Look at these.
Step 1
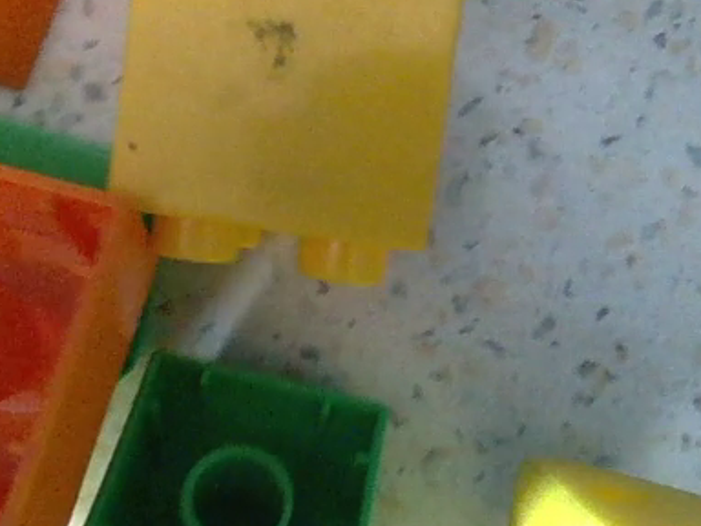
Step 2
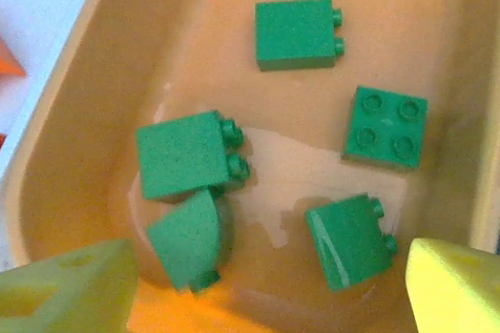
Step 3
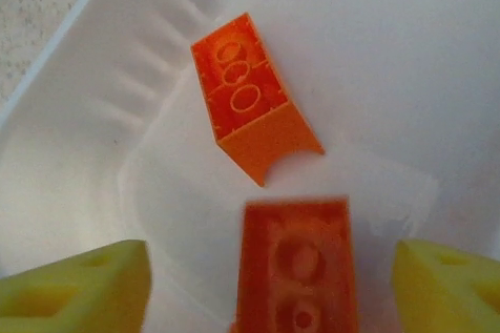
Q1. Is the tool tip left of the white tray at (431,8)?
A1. yes

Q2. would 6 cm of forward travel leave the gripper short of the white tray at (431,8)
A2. yes

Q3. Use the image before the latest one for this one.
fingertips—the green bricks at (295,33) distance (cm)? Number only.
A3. 13.1

